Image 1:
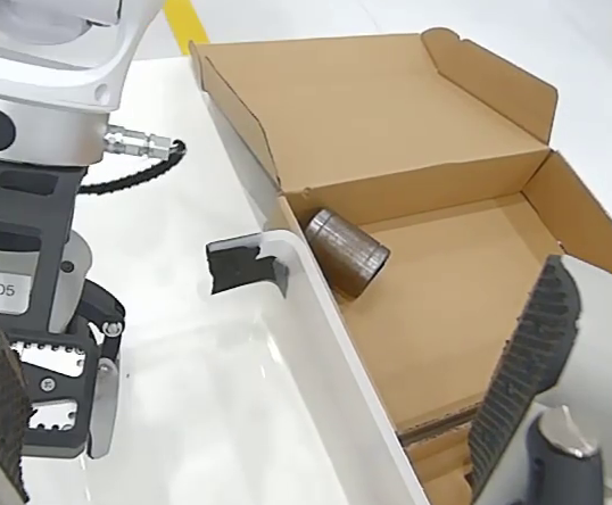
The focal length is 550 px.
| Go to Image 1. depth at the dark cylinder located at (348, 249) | 464 mm |
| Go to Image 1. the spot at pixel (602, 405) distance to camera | 83 mm |
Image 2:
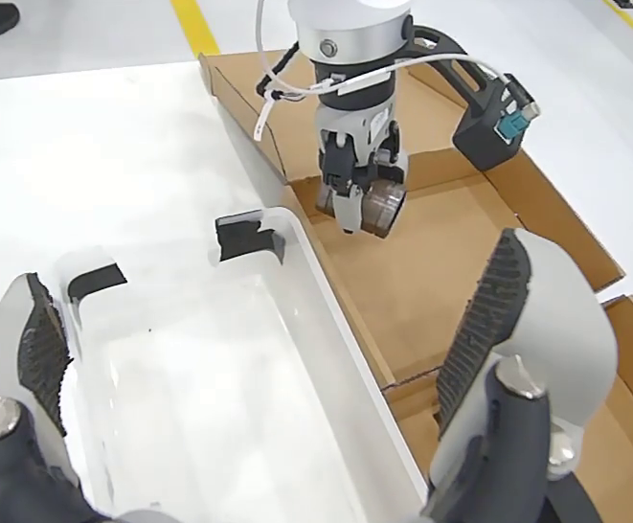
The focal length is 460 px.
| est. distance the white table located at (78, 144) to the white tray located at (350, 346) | 378 mm |
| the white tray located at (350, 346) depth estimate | 347 mm |
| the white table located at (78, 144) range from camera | 491 mm |
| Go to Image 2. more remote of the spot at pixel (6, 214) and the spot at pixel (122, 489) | the spot at pixel (6, 214) |
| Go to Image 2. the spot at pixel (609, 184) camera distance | 1738 mm |
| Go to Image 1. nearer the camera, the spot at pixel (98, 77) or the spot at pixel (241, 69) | the spot at pixel (98, 77) |
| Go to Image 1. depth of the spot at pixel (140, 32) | 219 mm |
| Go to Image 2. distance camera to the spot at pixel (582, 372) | 85 mm |
